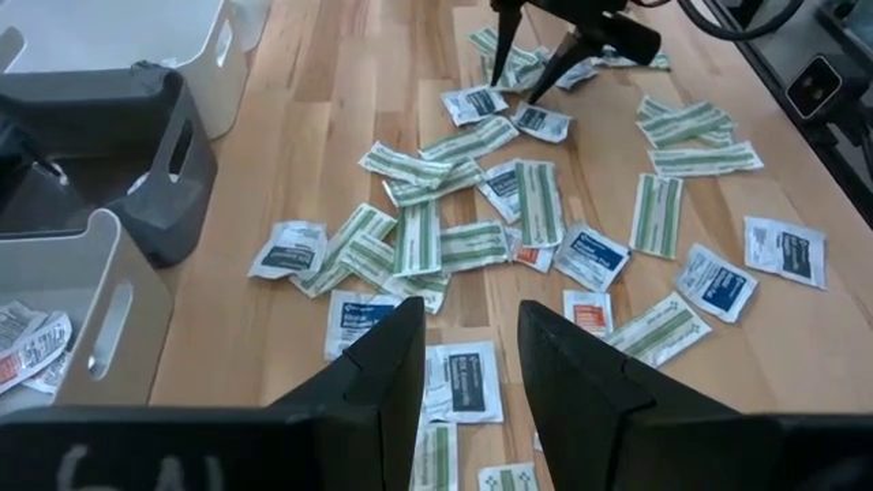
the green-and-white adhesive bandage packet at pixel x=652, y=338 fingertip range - 23.4 centimetres
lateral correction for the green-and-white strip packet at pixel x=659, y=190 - Right
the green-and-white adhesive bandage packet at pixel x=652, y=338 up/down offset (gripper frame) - 10.3 centimetres down
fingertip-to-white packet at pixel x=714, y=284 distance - 28.4 centimetres
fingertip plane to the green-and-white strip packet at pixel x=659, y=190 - 27.0 centimetres
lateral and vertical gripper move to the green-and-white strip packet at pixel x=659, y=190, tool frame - 17.5 centimetres right, 2.4 centimetres down
